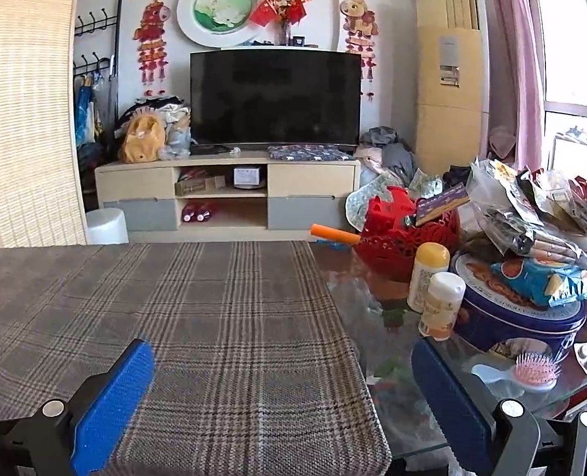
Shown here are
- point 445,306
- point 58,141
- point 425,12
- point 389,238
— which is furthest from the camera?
point 425,12

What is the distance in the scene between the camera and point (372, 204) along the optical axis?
1.949ft

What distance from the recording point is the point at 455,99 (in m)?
1.598

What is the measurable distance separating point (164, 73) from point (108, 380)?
2.313 meters

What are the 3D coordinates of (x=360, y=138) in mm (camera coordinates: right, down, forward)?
(435, -647, 1981)

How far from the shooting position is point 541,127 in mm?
1298

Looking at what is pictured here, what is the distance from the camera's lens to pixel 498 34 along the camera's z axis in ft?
4.719

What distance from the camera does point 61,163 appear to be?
105.0 cm

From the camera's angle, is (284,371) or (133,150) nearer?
(284,371)

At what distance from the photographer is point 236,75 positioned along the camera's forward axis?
71.22 inches

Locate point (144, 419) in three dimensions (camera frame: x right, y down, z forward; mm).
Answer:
(-146, 179, 253)

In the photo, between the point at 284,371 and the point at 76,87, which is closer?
the point at 284,371

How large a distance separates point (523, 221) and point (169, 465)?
531mm

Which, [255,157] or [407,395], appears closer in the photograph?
[407,395]

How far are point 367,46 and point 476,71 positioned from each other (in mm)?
788

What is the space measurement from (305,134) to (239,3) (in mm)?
1071

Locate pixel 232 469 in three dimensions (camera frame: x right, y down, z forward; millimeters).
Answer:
(-50, 196, 216)

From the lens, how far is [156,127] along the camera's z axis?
1.614 meters

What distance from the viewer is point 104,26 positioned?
5.369ft

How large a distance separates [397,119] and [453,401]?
2.304m

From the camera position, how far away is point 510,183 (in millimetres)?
492

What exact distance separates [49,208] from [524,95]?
238.5 centimetres

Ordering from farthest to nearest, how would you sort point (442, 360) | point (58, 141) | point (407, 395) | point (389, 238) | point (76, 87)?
point (76, 87), point (58, 141), point (389, 238), point (407, 395), point (442, 360)
